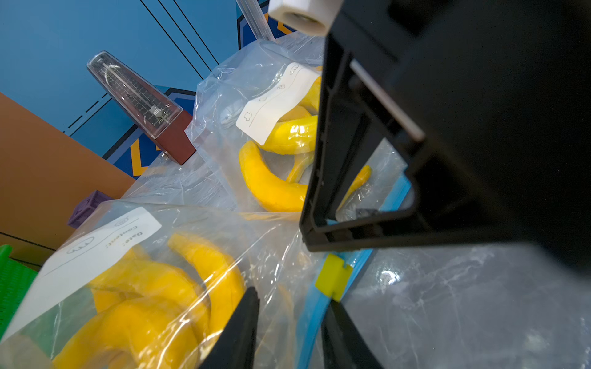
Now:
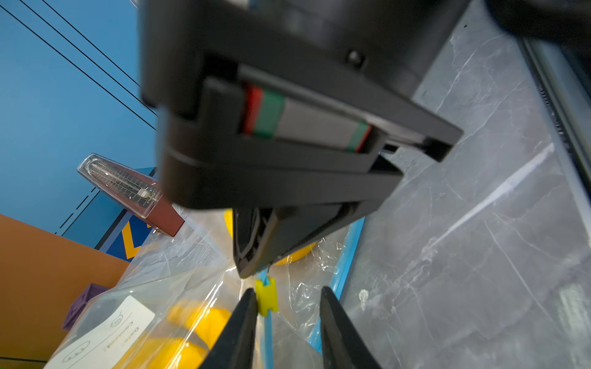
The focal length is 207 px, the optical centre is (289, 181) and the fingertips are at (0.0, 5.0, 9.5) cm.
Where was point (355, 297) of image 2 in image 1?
[375, 277]
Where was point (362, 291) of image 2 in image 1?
[385, 273]
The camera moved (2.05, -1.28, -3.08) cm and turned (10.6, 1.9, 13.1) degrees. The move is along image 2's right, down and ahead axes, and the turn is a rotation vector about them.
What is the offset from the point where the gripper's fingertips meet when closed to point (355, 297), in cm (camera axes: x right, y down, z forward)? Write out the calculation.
Match in image 1: (375, 277)
Lens distortion: small
Corrected for the turn = (375, 277) rotated by (-10.6, -1.9, -13.1) degrees = (401, 302)
Disparity in x = 401 - 355 = 46 px
Pixels from centre = 401 - 289 = 112 px
Depth = (focal length * move right - pixels from centre * move ahead) / disparity = (207 * 2.05 - 112 * (-3.08)) / 46 = (424.35 - (-344.96)) / 46 = 769.31 / 46 = 16.7 cm
Right of the camera: about 5.4 cm
Down from the camera: about 8.8 cm
From the fingertips = (right, down, depth) - fingertips = (5.4, 8.8, 16.7) - (0.0, 5.0, 9.5) = (5.4, 3.8, 7.2) cm
Would the fingertips close on that exact spot? no
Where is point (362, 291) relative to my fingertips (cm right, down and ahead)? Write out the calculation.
Match in image 1: (385, 273)
Lens distortion: small
Corrected for the turn = (385, 273) rotated by (-10.6, -1.9, -13.1) degrees = (410, 294)
Disparity in x = 410 - 362 = 48 px
Pixels from centre = 410 - 289 = 121 px
Depth = (focal length * move right - pixels from centre * move ahead) / disparity = (207 * 2.05 - 121 * (-3.08)) / 48 = (424.35 - (-372.68)) / 48 = 797.03 / 48 = 16.6 cm
Right of the camera: about 5.8 cm
Down from the camera: about 8.4 cm
From the fingertips = (right, down, depth) - fingertips = (5.8, 8.4, 16.6) - (0.0, 5.0, 9.5) = (5.8, 3.4, 7.1) cm
Would the fingertips close on that exact spot? no
